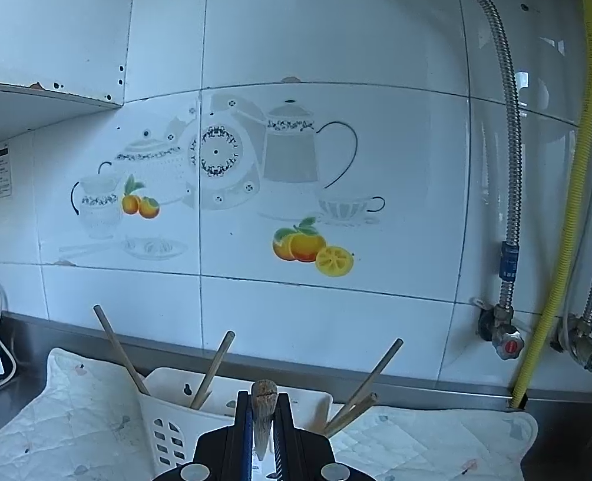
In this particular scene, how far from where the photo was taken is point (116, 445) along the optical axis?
1.288ft

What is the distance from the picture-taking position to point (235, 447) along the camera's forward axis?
0.08m

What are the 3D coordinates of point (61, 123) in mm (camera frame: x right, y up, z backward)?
(-368, 212, -483)

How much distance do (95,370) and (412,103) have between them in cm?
59.5

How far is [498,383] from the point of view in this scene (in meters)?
0.41

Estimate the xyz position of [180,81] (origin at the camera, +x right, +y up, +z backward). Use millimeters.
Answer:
(-146, 221, -441)

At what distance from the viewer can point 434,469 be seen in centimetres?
38.6

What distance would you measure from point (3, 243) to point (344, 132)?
2.140 feet

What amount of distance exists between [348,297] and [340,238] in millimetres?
72

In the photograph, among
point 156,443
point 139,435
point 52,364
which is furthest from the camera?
point 52,364

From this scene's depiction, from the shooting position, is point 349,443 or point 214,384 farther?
point 349,443

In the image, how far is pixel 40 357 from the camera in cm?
55.1

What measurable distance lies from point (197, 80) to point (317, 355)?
0.40m

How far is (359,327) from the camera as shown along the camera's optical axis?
443 millimetres

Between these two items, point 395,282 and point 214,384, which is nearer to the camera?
point 214,384

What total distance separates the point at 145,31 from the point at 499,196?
0.52 meters

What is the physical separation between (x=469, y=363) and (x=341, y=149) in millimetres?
313

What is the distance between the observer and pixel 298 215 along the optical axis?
438mm

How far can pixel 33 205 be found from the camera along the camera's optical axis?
1.699ft

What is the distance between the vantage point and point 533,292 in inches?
15.28

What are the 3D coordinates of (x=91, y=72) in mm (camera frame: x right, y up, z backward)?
(-252, 235, -385)

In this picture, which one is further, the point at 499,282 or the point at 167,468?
the point at 499,282

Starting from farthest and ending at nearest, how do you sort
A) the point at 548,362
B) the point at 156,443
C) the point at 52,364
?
the point at 52,364, the point at 548,362, the point at 156,443
